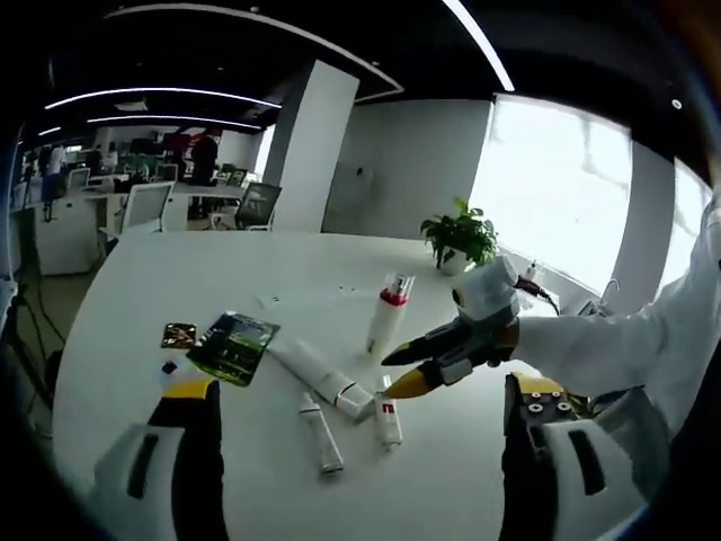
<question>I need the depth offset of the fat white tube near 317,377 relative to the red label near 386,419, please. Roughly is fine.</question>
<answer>About 5 cm.</answer>
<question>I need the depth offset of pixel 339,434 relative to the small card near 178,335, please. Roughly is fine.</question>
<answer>About -6 cm.</answer>
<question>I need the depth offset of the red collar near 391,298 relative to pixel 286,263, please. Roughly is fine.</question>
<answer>About -35 cm.</answer>
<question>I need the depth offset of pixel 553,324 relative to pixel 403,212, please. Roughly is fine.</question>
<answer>About -284 cm.</answer>
